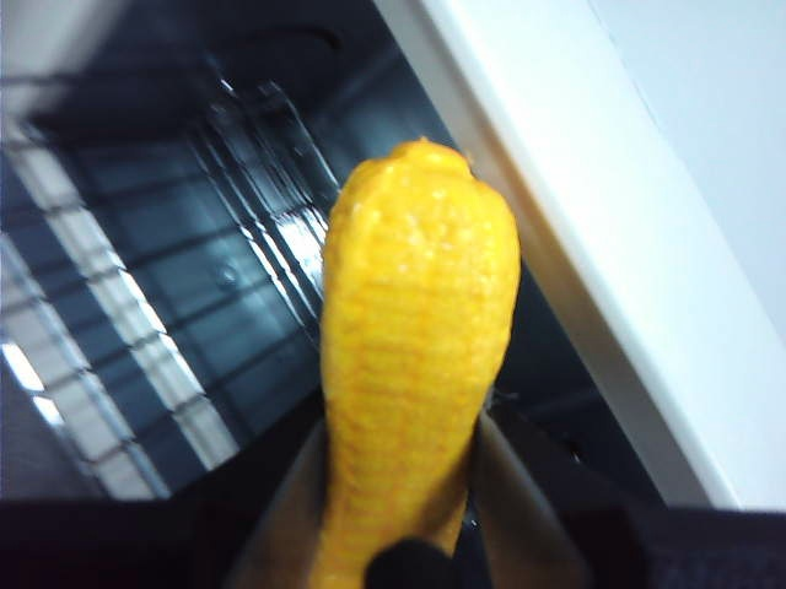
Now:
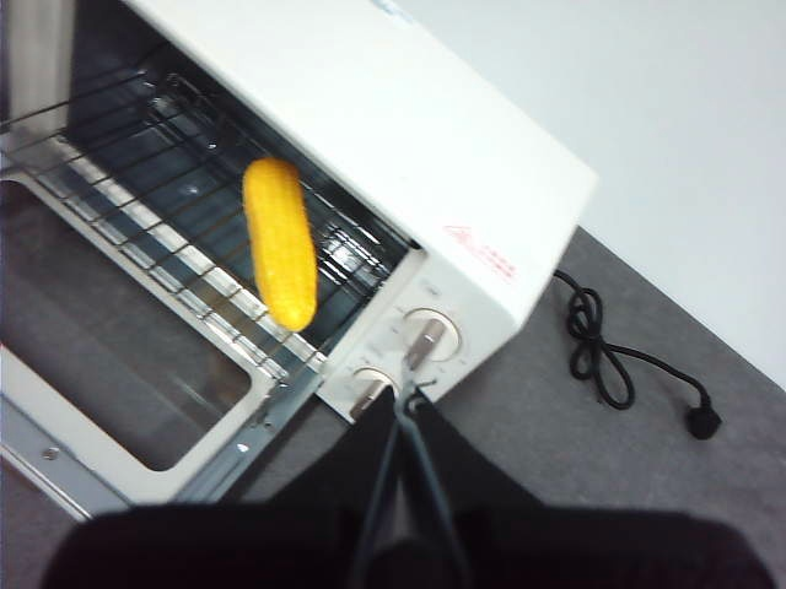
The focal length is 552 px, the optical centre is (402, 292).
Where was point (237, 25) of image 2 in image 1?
[558, 84]
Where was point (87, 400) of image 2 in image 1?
out of view
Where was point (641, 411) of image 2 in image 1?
out of view
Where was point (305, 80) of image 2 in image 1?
[651, 246]
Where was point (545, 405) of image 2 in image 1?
out of view
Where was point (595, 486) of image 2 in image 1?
out of view
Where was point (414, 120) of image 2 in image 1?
[742, 352]
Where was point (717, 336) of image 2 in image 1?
hidden
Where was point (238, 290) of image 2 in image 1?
hidden
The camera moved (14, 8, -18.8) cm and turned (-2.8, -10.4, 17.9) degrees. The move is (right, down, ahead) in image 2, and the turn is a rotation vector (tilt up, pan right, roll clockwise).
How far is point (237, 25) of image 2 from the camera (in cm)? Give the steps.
Same point in image 1: (558, 84)
Lens distortion: small
Corrected for the turn = (558, 84) rotated by (2.8, 10.4, -17.9) degrees = (592, -19)
Shift in x = 592 - 237 = 355 px
Pixels from centre = 592 - 402 = 190 px
Depth = (focal length * move right - pixels from centre * move ahead) / shift = (552 * 14 - 190 * (-18.8)) / 355 = (7728 - (-3572)) / 355 = 11300 / 355 = 31.8 cm
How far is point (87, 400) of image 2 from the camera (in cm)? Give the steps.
Same point in image 1: out of view, so can't triangulate
Depth by eye ~ 36.2 cm
